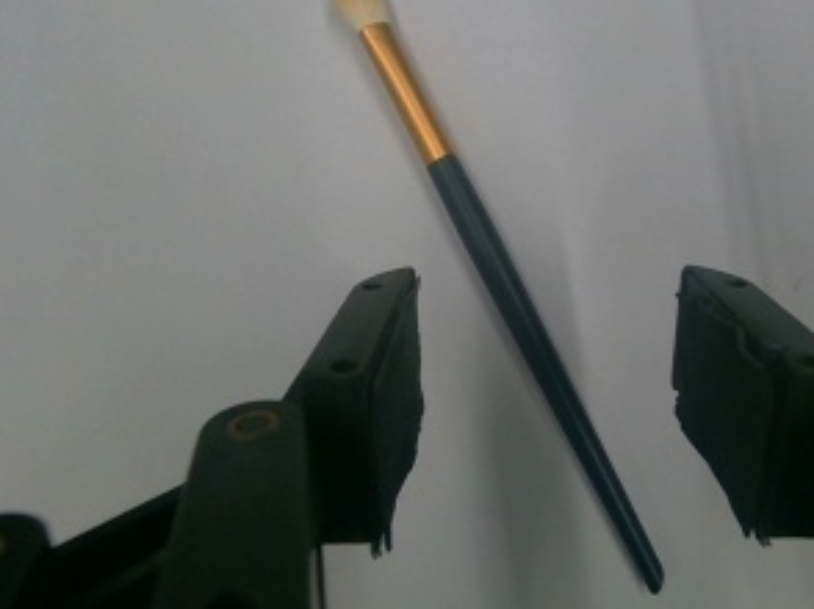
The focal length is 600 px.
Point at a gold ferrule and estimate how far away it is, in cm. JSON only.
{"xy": [377, 34], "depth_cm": 13.6}
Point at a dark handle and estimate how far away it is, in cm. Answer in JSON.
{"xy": [460, 197], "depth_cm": 13.7}
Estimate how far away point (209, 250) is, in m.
0.14
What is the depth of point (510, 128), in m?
0.14
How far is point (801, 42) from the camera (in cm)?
14.5
